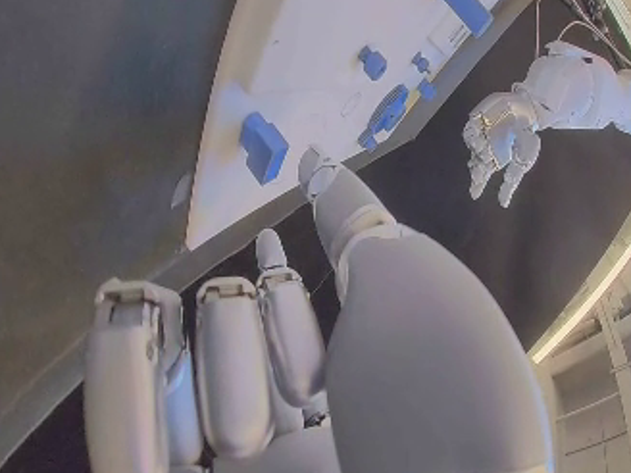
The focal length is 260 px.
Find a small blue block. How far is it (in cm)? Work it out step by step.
Position in the image: (264, 145)
Opposite edges: (248, 156), (279, 133)
Span in pixels = √((279 - 248)² + (156 - 133)²) = 39 px
Actual span ≈ 1.8 cm
Distance from the camera = focal length · actual span / span in pixels = 260 · 1.8 / 39 = 12.0 cm
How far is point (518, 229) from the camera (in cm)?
106.7
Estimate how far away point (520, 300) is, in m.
1.175
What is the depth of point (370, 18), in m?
0.105
